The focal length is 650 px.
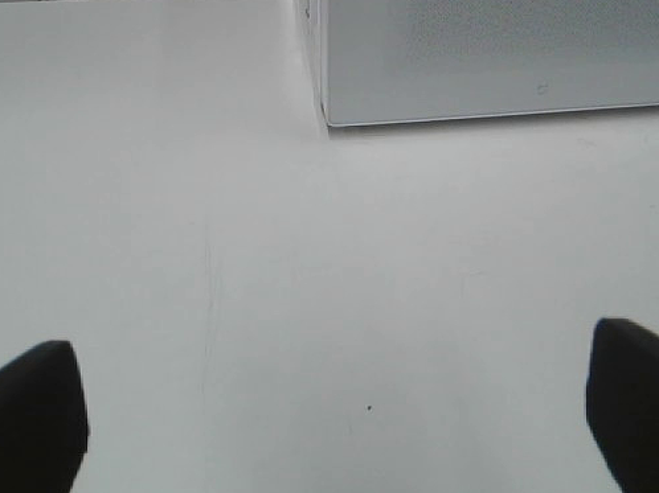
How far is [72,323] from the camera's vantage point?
41.6 cm

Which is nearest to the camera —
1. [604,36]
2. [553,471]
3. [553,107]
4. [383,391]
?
[553,471]

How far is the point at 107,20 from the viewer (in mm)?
639

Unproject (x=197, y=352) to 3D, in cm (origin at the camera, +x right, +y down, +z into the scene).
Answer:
(-8.0, 6.4, 40.1)

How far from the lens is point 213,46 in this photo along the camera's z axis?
0.609 meters

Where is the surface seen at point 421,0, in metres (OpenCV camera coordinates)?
(0.062, -0.165, 0.431)

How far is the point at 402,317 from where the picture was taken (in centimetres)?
41.4

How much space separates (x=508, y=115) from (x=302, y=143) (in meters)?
0.170

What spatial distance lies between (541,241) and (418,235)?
0.084 m

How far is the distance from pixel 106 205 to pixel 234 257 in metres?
0.110

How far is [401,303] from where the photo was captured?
0.421 m

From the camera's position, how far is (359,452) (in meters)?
0.360

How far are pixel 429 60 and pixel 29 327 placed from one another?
1.057 ft

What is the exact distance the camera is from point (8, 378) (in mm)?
103

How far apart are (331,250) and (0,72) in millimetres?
361

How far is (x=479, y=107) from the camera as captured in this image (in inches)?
20.07

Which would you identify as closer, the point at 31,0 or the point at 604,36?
the point at 604,36

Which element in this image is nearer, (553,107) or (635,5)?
(635,5)

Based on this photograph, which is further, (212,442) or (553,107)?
(553,107)

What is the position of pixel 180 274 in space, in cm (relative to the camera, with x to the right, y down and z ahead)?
(-9.9, 1.8, 43.8)

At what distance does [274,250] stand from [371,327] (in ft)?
0.293

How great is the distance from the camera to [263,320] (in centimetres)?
41.5

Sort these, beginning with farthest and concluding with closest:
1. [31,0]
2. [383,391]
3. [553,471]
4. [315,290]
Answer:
[31,0] → [315,290] → [383,391] → [553,471]
